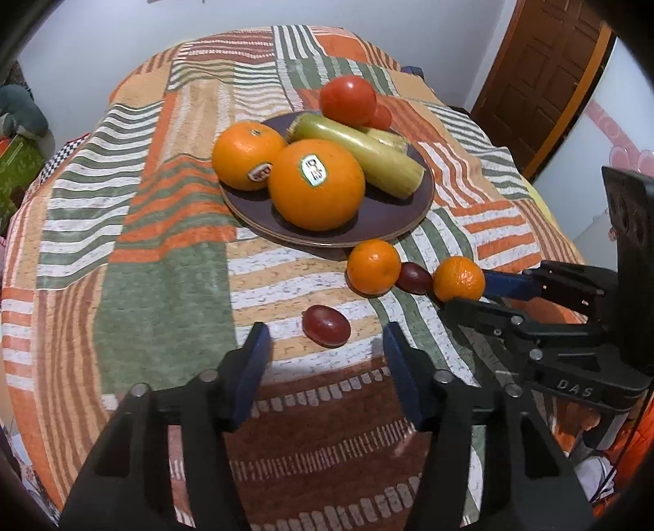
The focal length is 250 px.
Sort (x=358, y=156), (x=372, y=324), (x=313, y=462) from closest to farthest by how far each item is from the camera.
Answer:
(x=313, y=462) → (x=372, y=324) → (x=358, y=156)

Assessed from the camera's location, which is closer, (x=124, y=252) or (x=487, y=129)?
(x=124, y=252)

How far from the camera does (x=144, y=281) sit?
141 millimetres

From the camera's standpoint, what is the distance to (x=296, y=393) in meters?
0.117

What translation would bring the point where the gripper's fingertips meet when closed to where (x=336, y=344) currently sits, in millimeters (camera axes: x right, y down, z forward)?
(5, 9, 2)

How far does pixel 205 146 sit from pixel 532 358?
0.305 m

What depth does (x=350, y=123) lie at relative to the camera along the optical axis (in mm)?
187

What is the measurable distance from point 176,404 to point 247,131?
0.179 metres

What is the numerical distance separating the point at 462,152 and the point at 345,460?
0.349 m

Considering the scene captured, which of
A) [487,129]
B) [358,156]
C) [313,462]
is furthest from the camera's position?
[487,129]

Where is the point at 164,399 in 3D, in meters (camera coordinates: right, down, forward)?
(-0.056, 0.046, 0.062)

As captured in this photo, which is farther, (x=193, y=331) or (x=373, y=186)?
(x=373, y=186)

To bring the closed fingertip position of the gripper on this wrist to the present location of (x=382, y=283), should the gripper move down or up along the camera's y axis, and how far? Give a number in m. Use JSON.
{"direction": "up", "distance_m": 0.023}

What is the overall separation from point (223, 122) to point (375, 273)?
243mm

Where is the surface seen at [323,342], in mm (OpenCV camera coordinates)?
(-3, 42, 131)

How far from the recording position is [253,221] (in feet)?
0.546

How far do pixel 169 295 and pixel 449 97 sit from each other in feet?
7.403

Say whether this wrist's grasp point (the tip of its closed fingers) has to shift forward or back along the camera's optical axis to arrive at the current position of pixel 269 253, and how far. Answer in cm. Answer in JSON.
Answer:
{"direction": "forward", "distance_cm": 3.4}

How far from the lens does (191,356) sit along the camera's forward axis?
123 millimetres

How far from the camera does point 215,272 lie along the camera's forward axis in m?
0.152

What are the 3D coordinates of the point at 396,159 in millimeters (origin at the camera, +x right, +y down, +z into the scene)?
(53, -80, 178)

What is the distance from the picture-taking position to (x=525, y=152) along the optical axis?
131.1 cm

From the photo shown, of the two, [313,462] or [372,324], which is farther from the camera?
[372,324]

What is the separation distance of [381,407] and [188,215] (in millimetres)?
183

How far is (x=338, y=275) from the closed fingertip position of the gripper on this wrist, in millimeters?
42

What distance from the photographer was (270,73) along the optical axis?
1.109 ft

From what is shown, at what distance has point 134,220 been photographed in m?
0.171
